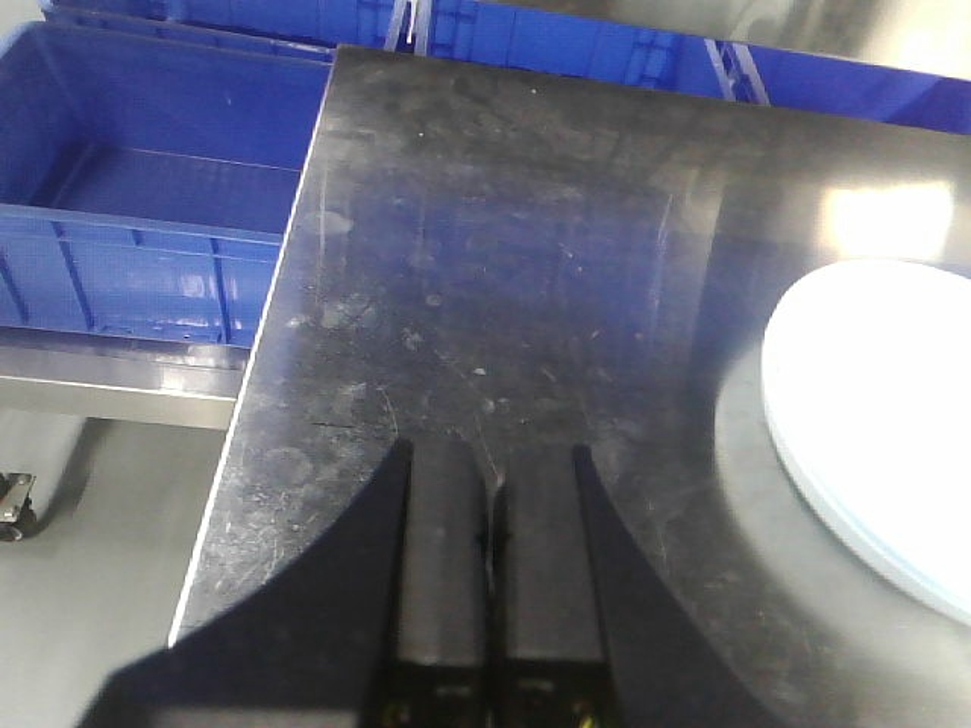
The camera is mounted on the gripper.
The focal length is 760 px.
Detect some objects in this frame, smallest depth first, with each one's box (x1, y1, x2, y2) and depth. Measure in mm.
- white plate: [762, 261, 971, 625]; 309 mm
- blue plastic crate: [0, 23, 329, 346]; 951 mm

